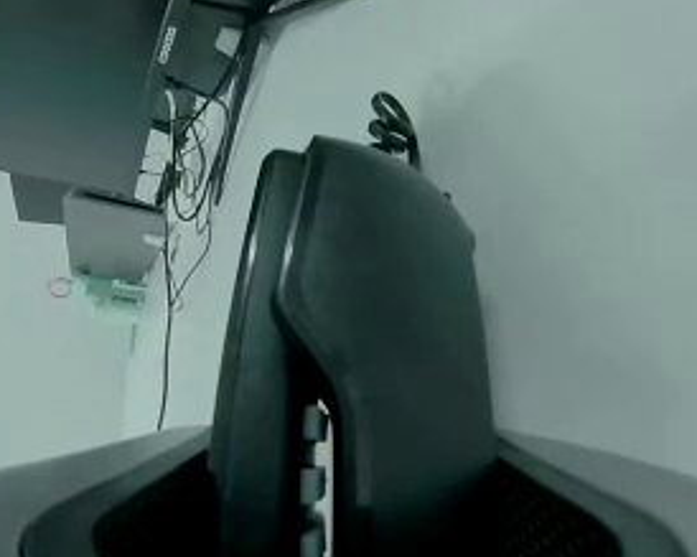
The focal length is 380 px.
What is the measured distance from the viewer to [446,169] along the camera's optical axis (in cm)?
16.2

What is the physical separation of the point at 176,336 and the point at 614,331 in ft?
2.051

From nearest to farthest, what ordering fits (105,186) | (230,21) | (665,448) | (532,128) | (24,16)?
1. (665,448)
2. (532,128)
3. (24,16)
4. (230,21)
5. (105,186)

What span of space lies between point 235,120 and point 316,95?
0.231 meters

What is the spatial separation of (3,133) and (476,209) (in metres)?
0.562

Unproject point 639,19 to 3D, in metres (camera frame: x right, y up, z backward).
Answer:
(0.096, 0.083, -0.092)

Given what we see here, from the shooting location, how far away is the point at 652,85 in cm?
9.0

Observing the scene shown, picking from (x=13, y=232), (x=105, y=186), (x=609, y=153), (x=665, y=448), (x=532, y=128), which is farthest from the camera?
(x=13, y=232)

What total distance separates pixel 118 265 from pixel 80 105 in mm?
928

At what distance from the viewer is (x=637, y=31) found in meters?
0.093

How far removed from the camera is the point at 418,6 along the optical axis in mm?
190

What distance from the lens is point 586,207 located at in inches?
4.28

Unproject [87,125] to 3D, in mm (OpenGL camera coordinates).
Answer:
(-328, 187, -405)

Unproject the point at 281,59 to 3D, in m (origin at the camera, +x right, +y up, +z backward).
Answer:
(-0.074, 0.241, -0.381)

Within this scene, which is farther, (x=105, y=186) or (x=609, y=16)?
(x=105, y=186)

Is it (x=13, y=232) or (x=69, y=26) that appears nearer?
(x=69, y=26)

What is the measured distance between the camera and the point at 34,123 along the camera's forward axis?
0.372 meters

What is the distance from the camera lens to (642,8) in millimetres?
90

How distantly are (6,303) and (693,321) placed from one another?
7.665 feet

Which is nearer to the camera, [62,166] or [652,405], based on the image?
[652,405]

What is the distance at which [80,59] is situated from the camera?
1.034ft

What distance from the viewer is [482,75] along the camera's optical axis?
0.487 ft

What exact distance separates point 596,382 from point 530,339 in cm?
2.6
